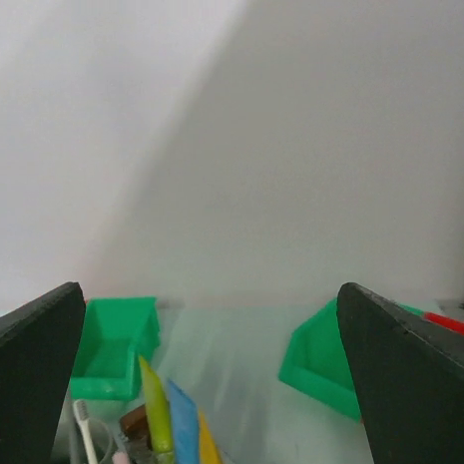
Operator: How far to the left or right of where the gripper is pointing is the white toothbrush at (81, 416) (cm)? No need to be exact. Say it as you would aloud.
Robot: left twelve centimetres
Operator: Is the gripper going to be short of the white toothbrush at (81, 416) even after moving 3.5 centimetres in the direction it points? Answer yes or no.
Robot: yes
